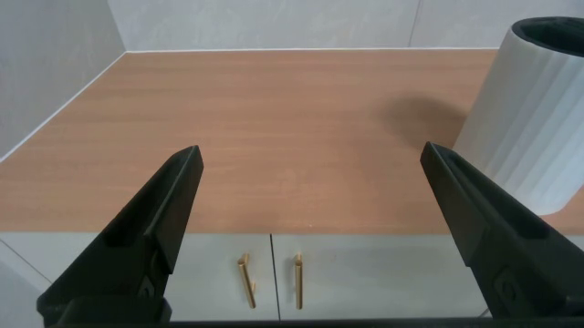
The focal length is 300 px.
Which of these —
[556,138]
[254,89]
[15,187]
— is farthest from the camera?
[254,89]

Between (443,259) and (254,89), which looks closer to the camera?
(443,259)

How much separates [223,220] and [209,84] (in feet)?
1.270

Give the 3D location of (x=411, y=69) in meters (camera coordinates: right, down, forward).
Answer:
(0.291, -0.232, 0.711)

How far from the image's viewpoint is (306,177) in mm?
438

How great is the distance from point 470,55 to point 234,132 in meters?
0.669

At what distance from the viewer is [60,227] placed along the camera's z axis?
37.8 cm

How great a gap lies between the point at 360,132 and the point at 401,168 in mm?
103

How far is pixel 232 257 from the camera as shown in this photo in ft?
1.376

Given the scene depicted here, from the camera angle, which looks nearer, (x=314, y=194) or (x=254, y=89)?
(x=314, y=194)

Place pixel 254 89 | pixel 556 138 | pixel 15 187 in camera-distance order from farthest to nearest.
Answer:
1. pixel 254 89
2. pixel 15 187
3. pixel 556 138

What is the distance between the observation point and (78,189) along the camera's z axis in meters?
0.424

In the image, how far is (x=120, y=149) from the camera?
0.491m

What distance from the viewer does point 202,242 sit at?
0.386 m

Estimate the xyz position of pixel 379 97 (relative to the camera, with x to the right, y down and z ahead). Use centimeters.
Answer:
(18.3, -14.1, 61.0)

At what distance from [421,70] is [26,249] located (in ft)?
2.681

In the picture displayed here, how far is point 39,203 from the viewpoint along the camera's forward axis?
40.7cm

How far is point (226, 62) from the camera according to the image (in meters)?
0.750

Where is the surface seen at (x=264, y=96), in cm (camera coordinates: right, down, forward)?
(-5.4, -14.5, 61.7)

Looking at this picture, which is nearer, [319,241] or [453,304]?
[319,241]

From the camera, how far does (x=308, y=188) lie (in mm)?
423

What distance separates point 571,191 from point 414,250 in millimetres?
199

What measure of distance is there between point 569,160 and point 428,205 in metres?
0.154
